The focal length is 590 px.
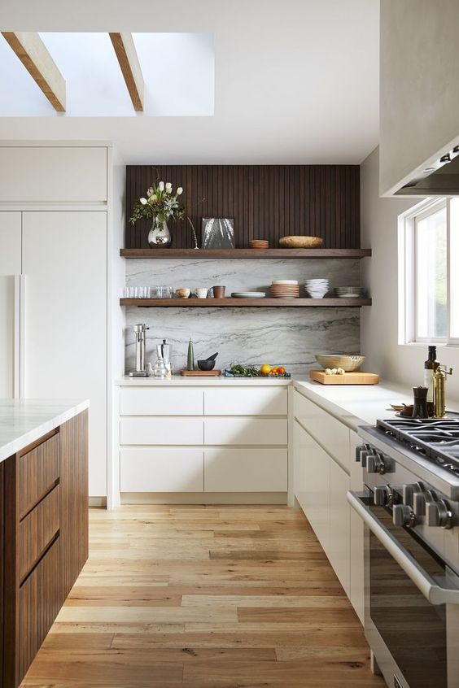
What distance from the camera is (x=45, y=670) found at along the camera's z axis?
2061 mm

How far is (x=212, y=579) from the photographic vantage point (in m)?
2.85

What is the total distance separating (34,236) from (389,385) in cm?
259

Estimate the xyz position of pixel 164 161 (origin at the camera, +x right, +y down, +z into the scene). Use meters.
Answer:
(-0.50, -1.40, 4.52)

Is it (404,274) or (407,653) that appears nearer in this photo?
(407,653)

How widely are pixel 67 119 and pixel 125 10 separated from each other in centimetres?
136

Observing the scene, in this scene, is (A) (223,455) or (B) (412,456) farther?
(A) (223,455)

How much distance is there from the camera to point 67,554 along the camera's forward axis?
2.44 metres

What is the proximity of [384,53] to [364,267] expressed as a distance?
2.64 m

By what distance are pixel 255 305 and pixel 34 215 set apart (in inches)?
66.3

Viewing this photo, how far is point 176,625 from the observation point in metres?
2.39

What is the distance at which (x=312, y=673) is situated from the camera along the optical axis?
205 cm

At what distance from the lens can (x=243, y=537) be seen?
3.46m

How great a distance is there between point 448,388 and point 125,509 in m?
2.31

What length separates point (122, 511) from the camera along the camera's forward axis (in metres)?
3.99

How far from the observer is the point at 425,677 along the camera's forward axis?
135 centimetres

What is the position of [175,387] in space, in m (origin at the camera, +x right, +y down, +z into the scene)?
(-0.38, 0.30, 4.09)

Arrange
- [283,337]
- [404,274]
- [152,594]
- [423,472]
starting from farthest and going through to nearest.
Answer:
[283,337] > [404,274] > [152,594] > [423,472]

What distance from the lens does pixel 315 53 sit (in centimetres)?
276

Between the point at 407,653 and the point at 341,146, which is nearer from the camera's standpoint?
the point at 407,653

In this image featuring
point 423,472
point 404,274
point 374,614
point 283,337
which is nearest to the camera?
point 423,472

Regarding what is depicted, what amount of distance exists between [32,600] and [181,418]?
222cm

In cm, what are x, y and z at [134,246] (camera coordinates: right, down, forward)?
(-74, -77, 461)
